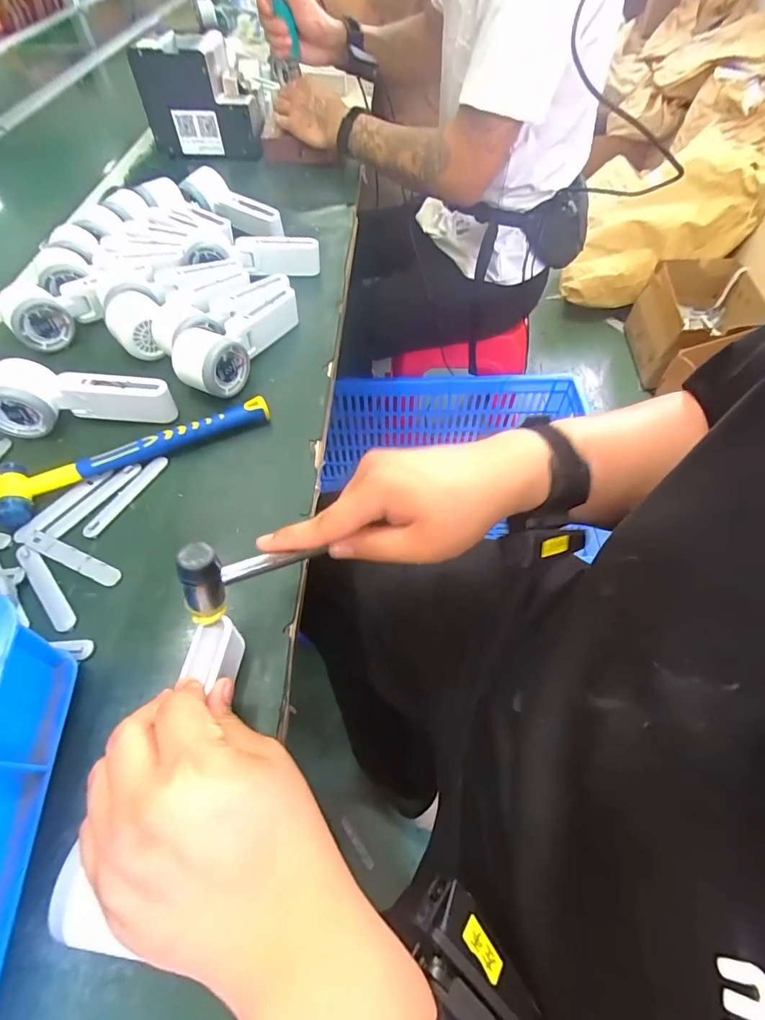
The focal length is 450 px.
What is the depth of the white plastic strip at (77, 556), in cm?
37.1
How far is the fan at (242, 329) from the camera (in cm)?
48.2
